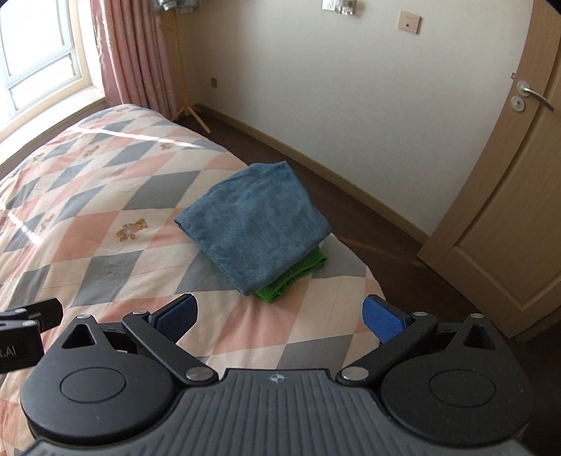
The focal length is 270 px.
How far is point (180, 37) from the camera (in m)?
1.468
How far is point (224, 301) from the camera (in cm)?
46.5
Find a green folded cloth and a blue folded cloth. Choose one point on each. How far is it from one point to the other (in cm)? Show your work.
Green folded cloth: pixel (302, 272), depth ≈ 49.8 cm
Blue folded cloth: pixel (256, 225), depth ≈ 47.2 cm
Gap across the image ≈ 12.0 cm
Depth gap = 49.8 - 47.2 = 2.6 cm
Total distance = √(gap across the image² + depth gap²) = √(12.0² + 2.6²) = 12.3 cm
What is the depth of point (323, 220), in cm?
48.0
